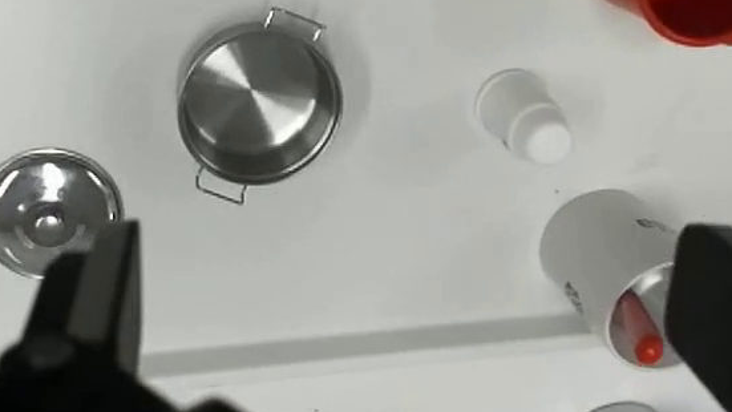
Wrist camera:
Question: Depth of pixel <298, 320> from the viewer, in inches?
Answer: Its depth is about 27.2 inches.

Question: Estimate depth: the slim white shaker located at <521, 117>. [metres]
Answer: Around 0.597 metres.

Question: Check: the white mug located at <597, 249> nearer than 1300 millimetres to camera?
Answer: yes

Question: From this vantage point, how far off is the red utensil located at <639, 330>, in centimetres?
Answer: The red utensil located at <639, 330> sits about 59.4 centimetres away.

